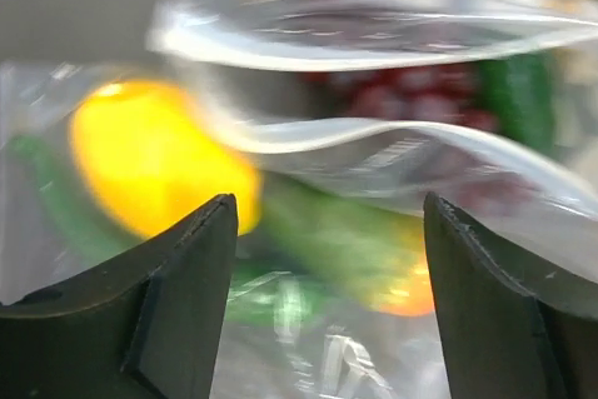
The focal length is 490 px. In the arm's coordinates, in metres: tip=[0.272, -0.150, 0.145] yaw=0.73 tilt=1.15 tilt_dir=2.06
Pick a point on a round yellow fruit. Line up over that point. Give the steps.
Round yellow fruit: pixel (150, 166)
Spot straight below the gripper: (220, 226)
Offset right in the picture ≈ -0.044 m
Offset up in the picture ≈ 0.019 m
Picture right, in the arm's axes = (cos(yaw), sin(yaw)) = (cos(0.73), sin(0.73)) = (0.745, 0.667)
Picture up, in the arm's axes = (-sin(yaw), cos(yaw)) = (-0.667, 0.745)
Move = offset right × picture right + offset up × picture up = -0.044 × (0.745, 0.667) + 0.019 × (-0.667, 0.745) = (-0.045, -0.015) m
New position = tip + move = (0.272, -0.150) + (-0.045, -0.015) = (0.227, -0.165) m
Length of the move = √((-0.045)² + (-0.015)²) = 0.047 m
Lined up before moving (within 0.02 m)? 0.047 ≥ 0.02, so no
